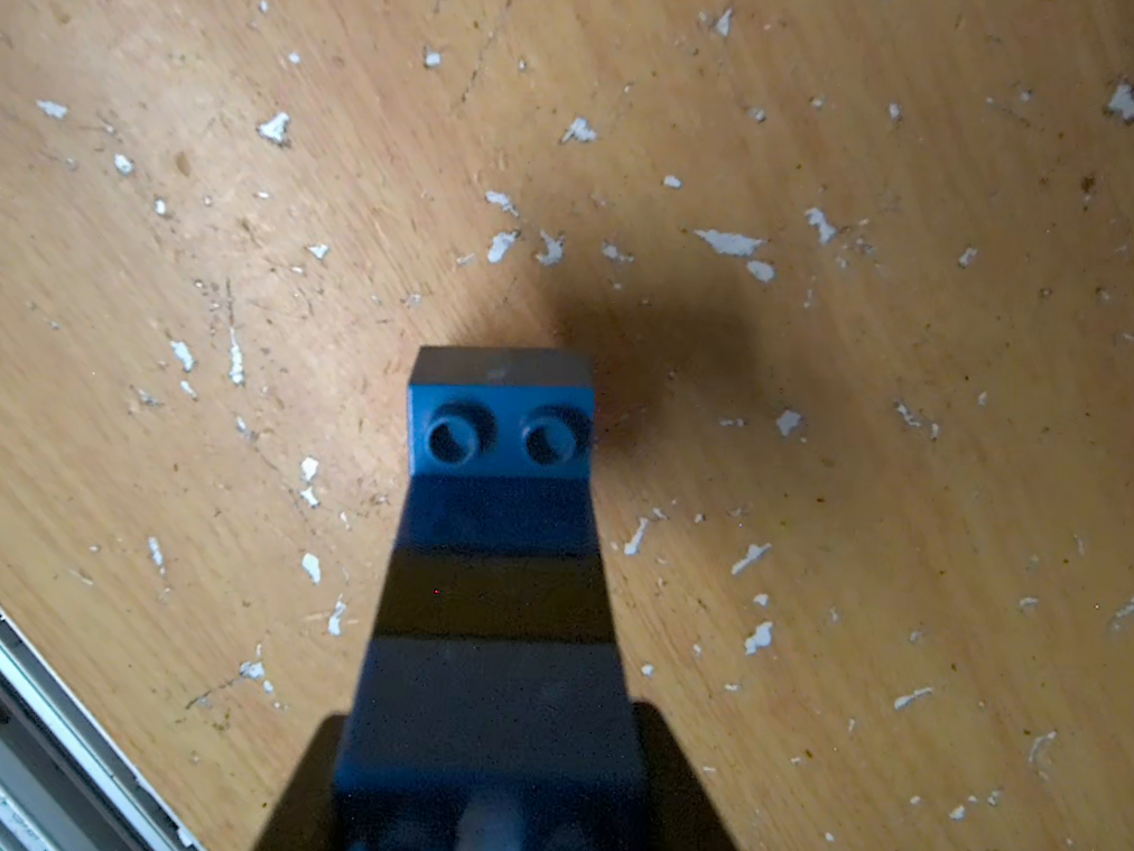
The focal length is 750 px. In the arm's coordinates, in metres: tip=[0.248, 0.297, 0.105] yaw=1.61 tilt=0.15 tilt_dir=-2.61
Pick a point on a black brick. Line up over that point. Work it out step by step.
Black brick: pixel (494, 704)
Going straight down, the gripper lands at: (468, 753)
Gap right in the picture ≈ 0.004 m
Gap up in the picture ≈ 0.015 m
Picture right, in the arm's axes = (cos(yaw), sin(yaw)) = (cos(1.61), sin(1.61)) = (-0.039, 0.999)
Picture up, in the arm's axes = (-sin(yaw), cos(yaw)) = (-0.999, -0.039)
Move = gap right × picture right + gap up × picture up = 0.004 × (-0.039, 0.999) + 0.015 × (-0.999, -0.039) = (-0.015, 0.003) m
New position = tip + move = (0.248, 0.297) + (-0.015, 0.003) = (0.233, 0.300) m
Distance to move = √((-0.015)² + 0.003²) = 0.015 m
Already lined up (within 0.02 m)? 0.015 < 0.02, so yes
